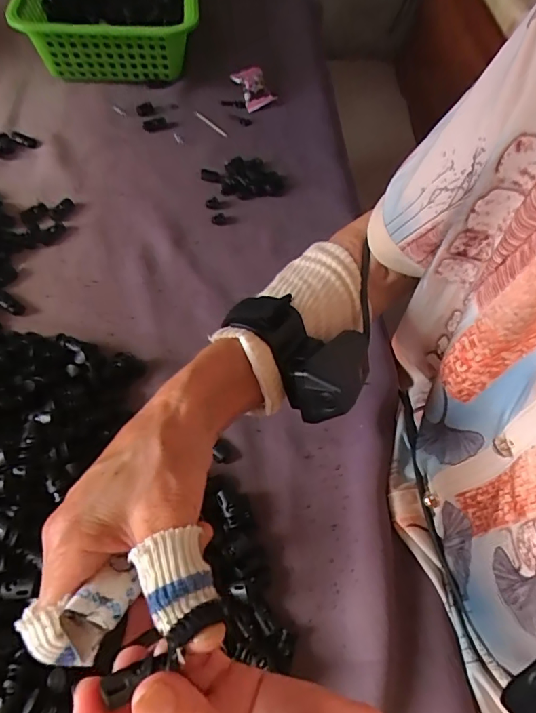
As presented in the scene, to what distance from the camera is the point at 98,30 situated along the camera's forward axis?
1.723 ft

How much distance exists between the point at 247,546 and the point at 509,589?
16.1 cm

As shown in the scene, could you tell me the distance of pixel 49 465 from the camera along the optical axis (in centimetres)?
31.2

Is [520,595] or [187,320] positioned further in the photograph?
[187,320]

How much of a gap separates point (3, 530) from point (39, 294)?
22.9cm

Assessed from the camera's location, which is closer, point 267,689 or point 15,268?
point 267,689

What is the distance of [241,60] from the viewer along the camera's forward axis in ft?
2.465

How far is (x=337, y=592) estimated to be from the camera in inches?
12.62

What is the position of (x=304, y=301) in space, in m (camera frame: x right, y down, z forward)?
(0.024, -0.036, 0.306)

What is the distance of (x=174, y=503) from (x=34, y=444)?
162 millimetres

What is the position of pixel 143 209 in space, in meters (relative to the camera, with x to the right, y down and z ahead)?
(-0.137, -0.162, 0.511)

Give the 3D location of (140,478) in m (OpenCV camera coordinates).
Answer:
(-0.054, 0.052, 0.199)

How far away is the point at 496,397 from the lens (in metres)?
0.277

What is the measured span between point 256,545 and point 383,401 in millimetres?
155

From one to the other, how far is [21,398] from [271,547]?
0.211 metres

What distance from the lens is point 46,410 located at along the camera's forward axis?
0.338 metres

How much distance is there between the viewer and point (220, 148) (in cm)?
55.5

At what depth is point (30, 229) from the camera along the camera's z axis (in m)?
0.469

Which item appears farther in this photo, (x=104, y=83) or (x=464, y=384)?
(x=104, y=83)

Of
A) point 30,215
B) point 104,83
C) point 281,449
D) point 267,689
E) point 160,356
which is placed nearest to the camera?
point 267,689

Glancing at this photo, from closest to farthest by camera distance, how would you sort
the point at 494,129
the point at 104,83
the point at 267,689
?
the point at 267,689 → the point at 494,129 → the point at 104,83

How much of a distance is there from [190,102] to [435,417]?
0.513 metres

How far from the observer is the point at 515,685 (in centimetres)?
20.5
